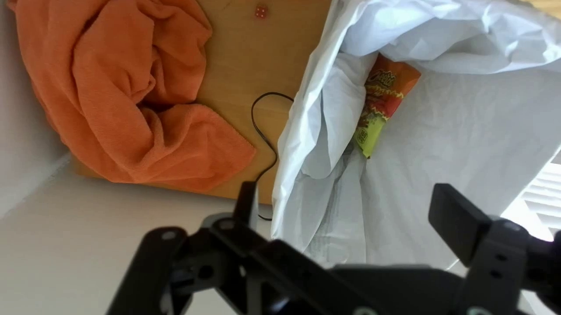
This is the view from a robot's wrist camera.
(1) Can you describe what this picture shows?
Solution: A black gripper is above a bin or box lined with a white bag that has a colourful packet in it, next to a wooden surface with an orange cloth, a dark cord and a small red object on it.
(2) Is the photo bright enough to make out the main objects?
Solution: Yes, the light is good enough to see the main objects clearly.
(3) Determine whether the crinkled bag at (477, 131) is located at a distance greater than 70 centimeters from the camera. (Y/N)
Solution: N.
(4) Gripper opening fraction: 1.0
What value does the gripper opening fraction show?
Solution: It reads 1.0.
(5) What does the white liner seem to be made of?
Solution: It seems to be made of thin plastic.
